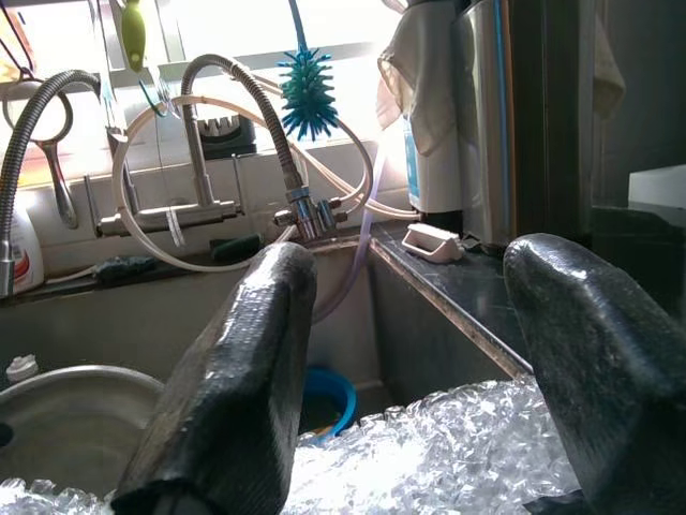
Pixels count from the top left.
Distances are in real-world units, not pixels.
What is the distance between the spot at pixel (53, 226) and the spot at pixel (261, 328), measured point to point?
=> 0.638 m or so.
How far off is the spot at pixel (53, 226) from whoever took this picture?
=> I'd say 0.570 m.
Estimate, in the real 3D scene, the distance from the spot at pixel (352, 34) to the spot at pixel (183, 118).
=> I'd say 0.264 m.
Which of the spot at pixel (352, 34) and the spot at pixel (467, 479) is at the greater distance from the camera?
=> The spot at pixel (352, 34).
Find the depth of the spot at pixel (183, 118).
=> The camera is 0.526 m from the spot at pixel (183, 118).
